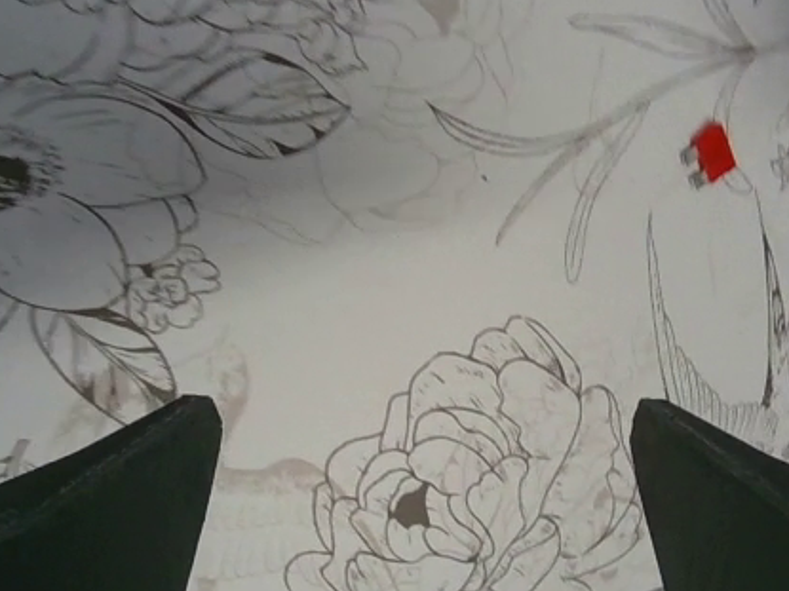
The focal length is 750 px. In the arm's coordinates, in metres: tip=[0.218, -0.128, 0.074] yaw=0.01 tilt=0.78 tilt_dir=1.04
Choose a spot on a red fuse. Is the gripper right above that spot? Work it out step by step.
Red fuse: pixel (710, 152)
Spot straight below the gripper: (292, 334)
Gap right in the image ≈ 0.159 m
Gap up in the image ≈ 0.049 m
Image right, in the arm's axes = (cos(yaw), sin(yaw)) = (cos(0.01), sin(0.01)) = (1.000, 0.010)
Image up, in the arm's axes = (-sin(yaw), cos(yaw)) = (-0.010, 1.000)
Move = gap right · image right + gap up · image up = 0.159 · (1.000, 0.010) + 0.049 · (-0.010, 1.000) = (0.159, 0.051) m
New position = tip + move = (0.218, -0.128) + (0.159, 0.051) = (0.377, -0.077) m
Distance to move = √(0.159² + 0.051²) = 0.167 m
Lined up (within 0.02 m)? 0.167 ≥ 0.02, so no
